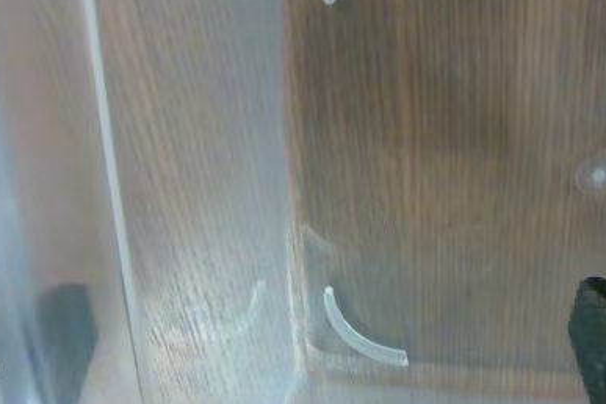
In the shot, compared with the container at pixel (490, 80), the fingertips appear lower.
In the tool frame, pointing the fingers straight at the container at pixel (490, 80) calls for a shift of 4.3 cm to the right and 2.3 cm up.
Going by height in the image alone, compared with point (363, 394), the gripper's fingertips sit higher.
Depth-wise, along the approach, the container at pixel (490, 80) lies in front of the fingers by 5.9 cm.
